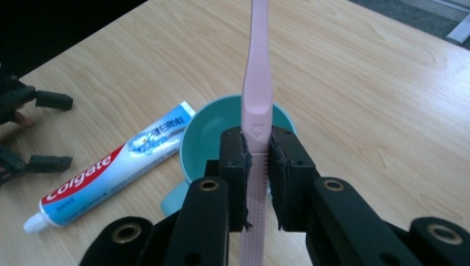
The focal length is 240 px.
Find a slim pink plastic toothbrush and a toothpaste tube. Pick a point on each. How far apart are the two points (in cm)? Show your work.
Slim pink plastic toothbrush: at (256, 95), depth ≈ 9.0 cm
Toothpaste tube: at (155, 143), depth ≈ 27.5 cm
Gap in the image plane ≈ 10.2 cm
Depth gap = 27.5 − 9.0 = 18.5 cm
Total distance = √(gap in the image plane² + depth gap²) = √(10.2² + 18.5²) = 21.1 cm
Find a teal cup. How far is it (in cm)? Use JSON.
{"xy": [217, 118], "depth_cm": 20.9}
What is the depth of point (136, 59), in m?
0.379
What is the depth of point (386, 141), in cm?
26.8
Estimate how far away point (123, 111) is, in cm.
33.2
